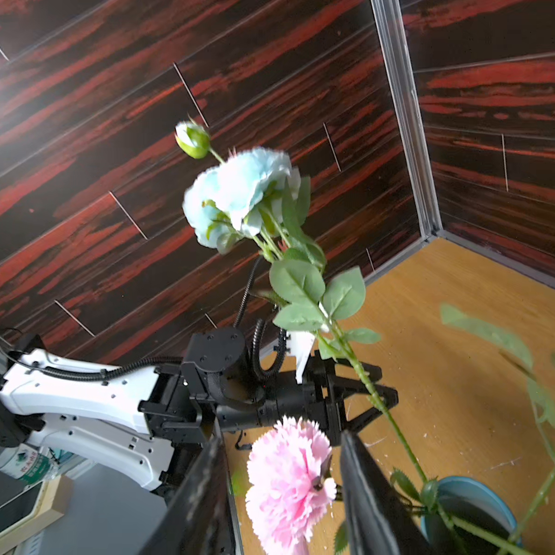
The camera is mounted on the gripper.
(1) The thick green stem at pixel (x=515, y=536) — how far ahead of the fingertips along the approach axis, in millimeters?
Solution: Something like 67 millimeters.
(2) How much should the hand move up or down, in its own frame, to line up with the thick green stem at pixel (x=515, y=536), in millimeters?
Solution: The gripper should go 184 millimeters down.
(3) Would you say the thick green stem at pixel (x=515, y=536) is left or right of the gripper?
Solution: Right!
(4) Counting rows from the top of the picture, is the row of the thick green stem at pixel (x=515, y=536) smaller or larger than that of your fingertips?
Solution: The row number is larger for the thick green stem at pixel (x=515, y=536).
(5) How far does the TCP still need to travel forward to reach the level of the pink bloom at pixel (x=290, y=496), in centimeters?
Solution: Approx. 4.6 centimeters.
